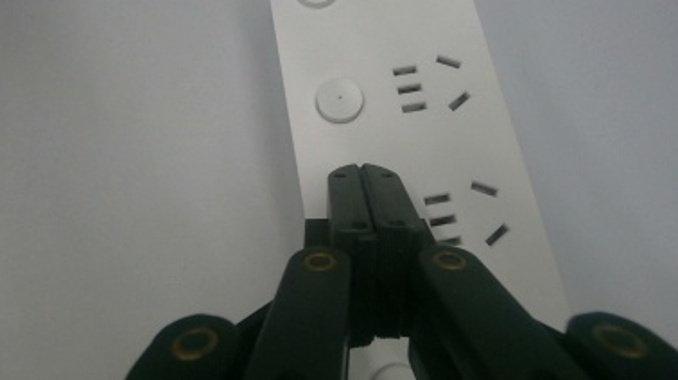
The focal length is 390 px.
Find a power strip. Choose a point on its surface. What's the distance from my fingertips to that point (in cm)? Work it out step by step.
Where the fingertips would meet: at (347, 196), depth ≈ 11.2 cm
Power strip: at (397, 106), depth ≈ 12.0 cm
Forward = object depth − fingertip depth = 12.0 − 11.2 = 0.8 cm
Right of the fingertips ≈ 1.6 cm
Down from the fingertips ≈ -2.7 cm
Total distance = √(forward² + right² + down²) = √(0.8² + 1.6² + (-2.7)²) = 3.2 cm
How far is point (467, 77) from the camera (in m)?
0.122
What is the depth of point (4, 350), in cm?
13.5
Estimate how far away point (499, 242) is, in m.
0.108
